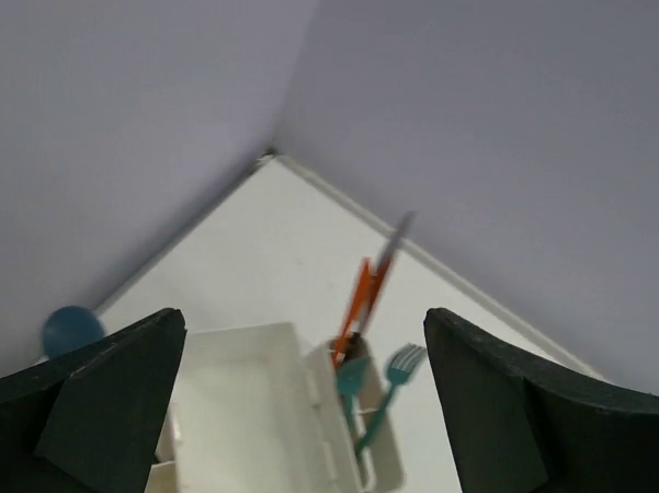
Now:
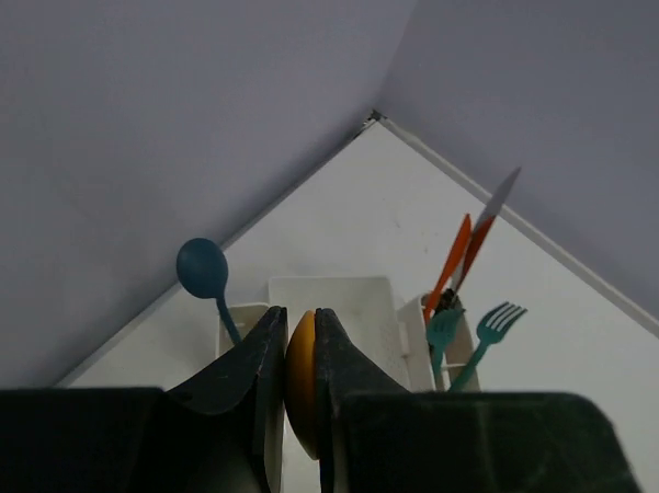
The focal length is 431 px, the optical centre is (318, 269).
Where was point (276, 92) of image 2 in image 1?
[161, 133]
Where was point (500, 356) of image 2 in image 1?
[409, 387]
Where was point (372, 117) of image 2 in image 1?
[267, 153]
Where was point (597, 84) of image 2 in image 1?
[472, 126]
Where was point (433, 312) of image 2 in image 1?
[342, 357]
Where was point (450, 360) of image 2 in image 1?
[362, 406]
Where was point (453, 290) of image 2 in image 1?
[359, 333]
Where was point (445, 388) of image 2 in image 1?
[360, 434]
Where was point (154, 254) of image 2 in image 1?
[21, 317]
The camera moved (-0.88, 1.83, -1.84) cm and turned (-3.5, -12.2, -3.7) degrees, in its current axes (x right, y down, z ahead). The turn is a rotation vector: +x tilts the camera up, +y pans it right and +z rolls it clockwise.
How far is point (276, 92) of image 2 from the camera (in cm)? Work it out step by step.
Match in image 1: (161, 133)
Lens distortion: small
Without the rotation = (161, 133) rotated by (3.5, 12.2, 3.7) degrees = (266, 104)
Disparity in y = 104 − 92 = 12 px
Pixels from centre = 104 − 269 = -165 px
Depth = (focal length × move down − pixels from centre × move ahead) ÷ disparity = (431 × 1.83 − (-165) × (-1.84)) ÷ 12 = (788.73 − 303.6) ÷ 12 = 485.13 ÷ 12 = 40.4 cm
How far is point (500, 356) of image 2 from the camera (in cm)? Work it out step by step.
Match in image 1: (409, 387)
Lens distortion: small
Without the rotation = (409, 387) rotated by (3.5, 12.2, 3.7) degrees = (501, 375)
Disparity in y = 375 − 356 = 19 px
Pixels from centre = 375 − 269 = 106 px
Depth = (focal length × move down − pixels from centre × move ahead) ÷ disparity = (431 × 1.83 − 106 × (-1.84)) ÷ 19 = (788.73 − (-195.04)) ÷ 19 = 983.77 ÷ 19 = 51.8 cm
